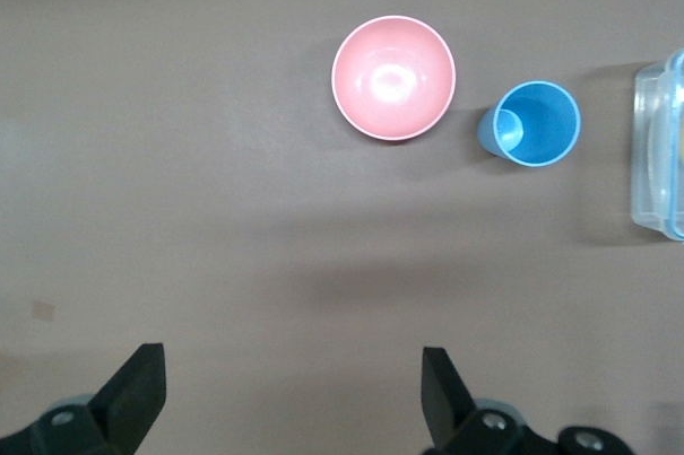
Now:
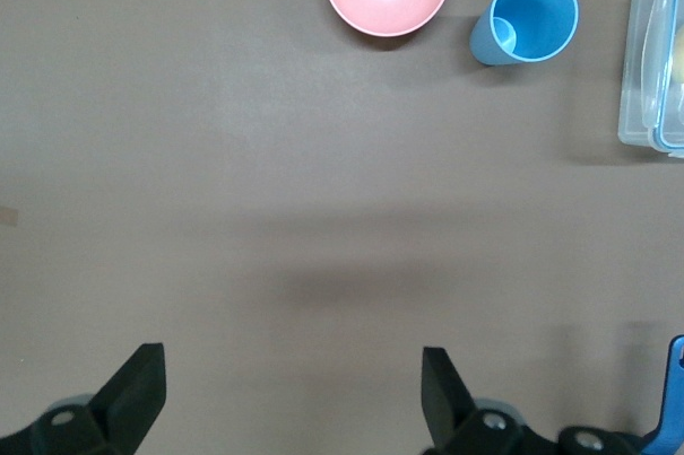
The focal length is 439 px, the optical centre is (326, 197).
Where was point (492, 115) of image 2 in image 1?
[503, 202]
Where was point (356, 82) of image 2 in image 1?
[369, 177]
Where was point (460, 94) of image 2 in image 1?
[470, 183]
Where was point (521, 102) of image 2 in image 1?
[531, 188]
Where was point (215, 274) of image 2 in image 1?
[240, 361]
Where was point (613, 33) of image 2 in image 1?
[619, 118]
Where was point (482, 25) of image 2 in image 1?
[487, 128]
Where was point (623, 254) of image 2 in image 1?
[646, 333]
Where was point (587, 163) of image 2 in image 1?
[601, 244]
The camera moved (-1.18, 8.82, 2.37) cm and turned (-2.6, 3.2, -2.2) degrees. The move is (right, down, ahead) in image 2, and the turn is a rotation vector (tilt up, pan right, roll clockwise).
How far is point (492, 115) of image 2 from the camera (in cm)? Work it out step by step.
Same point in image 1: (503, 202)
Lens distortion: small
Corrected for the turn = (503, 202) rotated by (2.6, -3.2, 2.2) degrees = (475, 188)
Shift in y = 188 - 115 = 73 px
Pixels from centre = 188 - 197 = -9 px
Depth = (focal length * move down - pixels from centre * move ahead) / shift = (439 * 8.82 - (-9) * 2.37) / 73 = (3871.98 - (-21.33)) / 73 = 3893.31 / 73 = 53.3 cm
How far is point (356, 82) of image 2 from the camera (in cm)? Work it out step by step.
Same point in image 1: (369, 177)
Lens distortion: small
Corrected for the turn = (369, 177) rotated by (2.6, -3.2, 2.2) degrees = (346, 158)
Shift in y = 158 - 82 = 76 px
Pixels from centre = 158 - 197 = -39 px
Depth = (focal length * move down - pixels from centre * move ahead) / shift = (439 * 8.82 - (-39) * 2.37) / 76 = (3871.98 - (-92.43)) / 76 = 3964.41 / 76 = 52.2 cm
